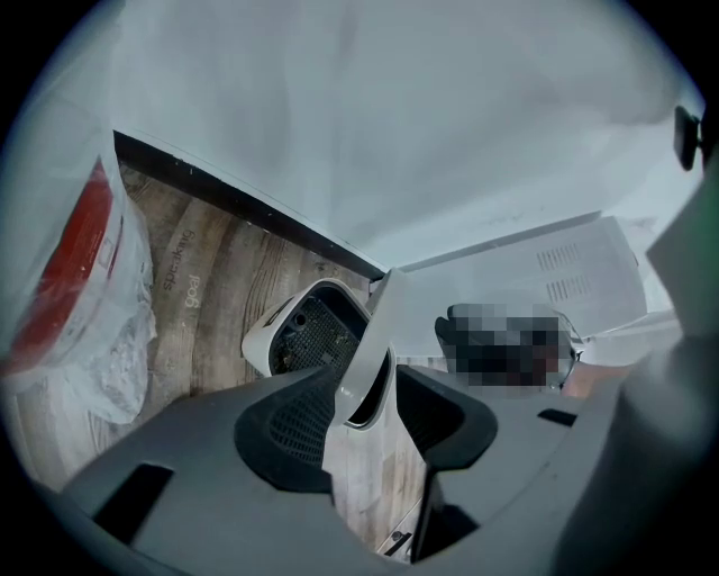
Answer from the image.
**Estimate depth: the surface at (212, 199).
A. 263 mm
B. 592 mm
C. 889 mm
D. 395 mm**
A

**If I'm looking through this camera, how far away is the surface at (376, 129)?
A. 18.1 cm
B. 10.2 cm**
A

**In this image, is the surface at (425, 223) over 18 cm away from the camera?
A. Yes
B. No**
A

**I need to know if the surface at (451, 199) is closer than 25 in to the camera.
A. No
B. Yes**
B

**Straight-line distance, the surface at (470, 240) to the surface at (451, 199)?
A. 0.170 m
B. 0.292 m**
A

